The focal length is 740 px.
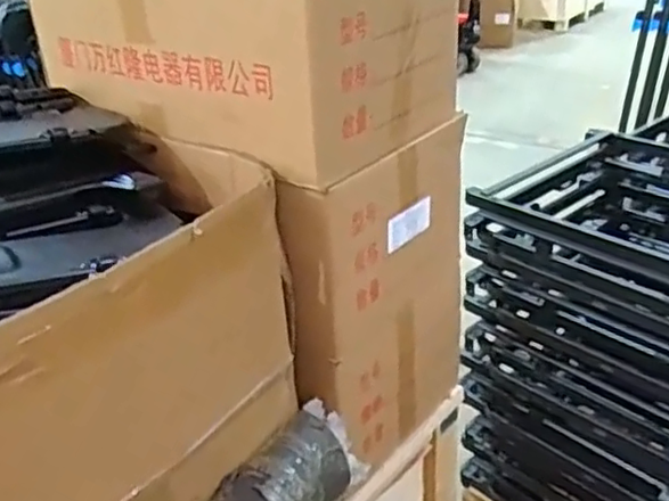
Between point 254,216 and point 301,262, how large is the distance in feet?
0.418

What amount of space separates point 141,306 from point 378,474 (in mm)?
610

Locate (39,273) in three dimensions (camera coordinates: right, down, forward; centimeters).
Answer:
(-29.4, 2.3, 72.9)

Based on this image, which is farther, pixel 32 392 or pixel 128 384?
pixel 128 384

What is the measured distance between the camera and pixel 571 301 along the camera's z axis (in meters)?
1.511

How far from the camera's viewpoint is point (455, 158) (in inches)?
44.00

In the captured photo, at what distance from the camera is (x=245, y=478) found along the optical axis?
0.912 m

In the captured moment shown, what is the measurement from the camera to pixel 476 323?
1641mm

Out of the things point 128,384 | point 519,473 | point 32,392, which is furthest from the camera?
point 519,473

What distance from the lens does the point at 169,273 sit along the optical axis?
75.3cm

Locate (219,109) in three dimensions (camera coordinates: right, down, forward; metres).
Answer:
(-0.146, -0.179, 0.923)

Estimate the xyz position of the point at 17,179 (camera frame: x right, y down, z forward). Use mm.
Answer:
(-392, -88, 899)

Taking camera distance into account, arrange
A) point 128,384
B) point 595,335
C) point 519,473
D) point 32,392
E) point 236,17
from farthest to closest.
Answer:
point 519,473 → point 595,335 → point 236,17 → point 128,384 → point 32,392

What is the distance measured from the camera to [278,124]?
2.874ft

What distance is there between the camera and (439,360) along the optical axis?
4.151ft

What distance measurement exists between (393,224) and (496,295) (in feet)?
2.180

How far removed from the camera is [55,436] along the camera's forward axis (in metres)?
0.700

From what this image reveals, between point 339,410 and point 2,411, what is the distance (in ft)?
1.650

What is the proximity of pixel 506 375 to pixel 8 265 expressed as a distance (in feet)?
3.971

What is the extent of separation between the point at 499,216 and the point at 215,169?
2.523 feet

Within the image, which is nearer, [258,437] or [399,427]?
[258,437]

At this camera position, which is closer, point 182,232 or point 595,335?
point 182,232

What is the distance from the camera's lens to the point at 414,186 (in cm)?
104.3
